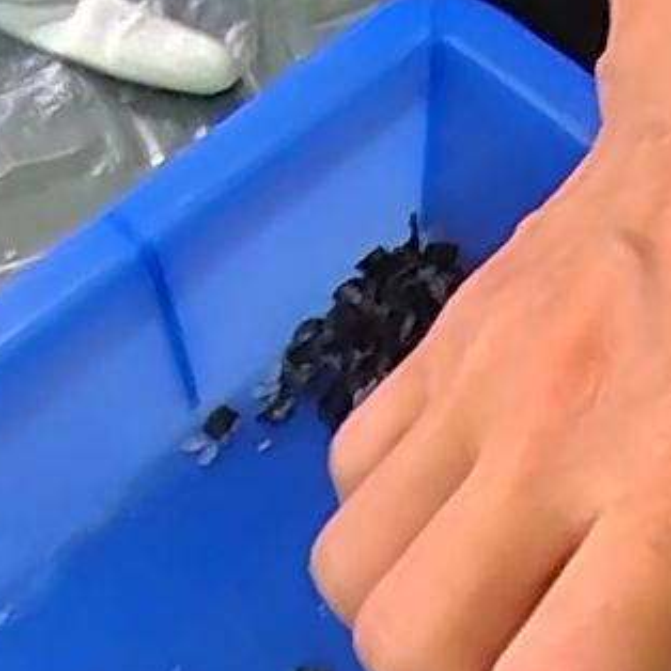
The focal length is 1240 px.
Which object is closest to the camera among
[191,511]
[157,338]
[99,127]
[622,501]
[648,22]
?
[622,501]

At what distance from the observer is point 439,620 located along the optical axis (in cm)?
17.7

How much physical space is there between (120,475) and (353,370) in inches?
2.27

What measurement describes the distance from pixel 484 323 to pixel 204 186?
0.215ft

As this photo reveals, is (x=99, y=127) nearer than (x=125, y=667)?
No

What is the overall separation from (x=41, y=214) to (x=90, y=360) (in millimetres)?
101

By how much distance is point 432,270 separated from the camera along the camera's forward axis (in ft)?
0.966

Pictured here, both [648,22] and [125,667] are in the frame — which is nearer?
[648,22]

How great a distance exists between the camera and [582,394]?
0.175 meters

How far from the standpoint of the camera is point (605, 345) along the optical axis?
17.8 centimetres

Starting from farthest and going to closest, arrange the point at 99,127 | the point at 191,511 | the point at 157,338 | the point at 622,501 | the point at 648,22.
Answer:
the point at 99,127 → the point at 191,511 → the point at 157,338 → the point at 648,22 → the point at 622,501

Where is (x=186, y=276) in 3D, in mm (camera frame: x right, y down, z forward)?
(-29, -12, 244)

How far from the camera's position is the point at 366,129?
0.841 feet

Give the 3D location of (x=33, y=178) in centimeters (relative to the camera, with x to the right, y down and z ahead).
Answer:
(-8.2, -4.2, 33.2)

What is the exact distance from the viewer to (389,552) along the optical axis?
0.192 metres

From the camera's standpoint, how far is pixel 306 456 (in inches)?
11.15

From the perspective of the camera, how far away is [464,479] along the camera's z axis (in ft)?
0.621

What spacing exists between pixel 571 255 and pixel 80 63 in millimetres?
198

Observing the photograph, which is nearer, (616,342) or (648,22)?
(616,342)

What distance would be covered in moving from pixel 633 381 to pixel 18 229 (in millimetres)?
197

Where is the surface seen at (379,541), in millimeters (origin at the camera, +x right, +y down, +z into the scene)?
(7, 32, 194)

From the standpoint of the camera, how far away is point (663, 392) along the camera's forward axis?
0.169m
